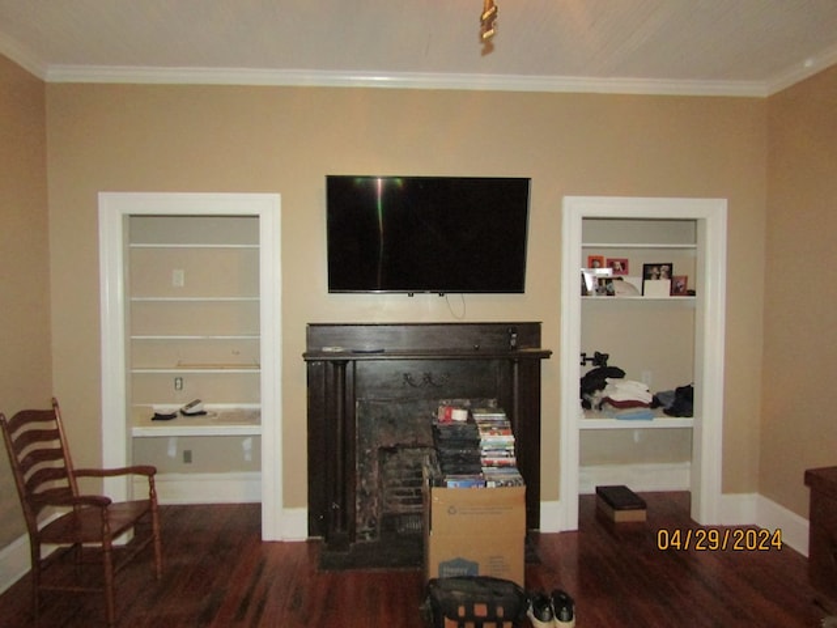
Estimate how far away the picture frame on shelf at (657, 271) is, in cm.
346.9
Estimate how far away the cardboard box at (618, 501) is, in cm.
310.9
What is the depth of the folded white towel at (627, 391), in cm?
325.8
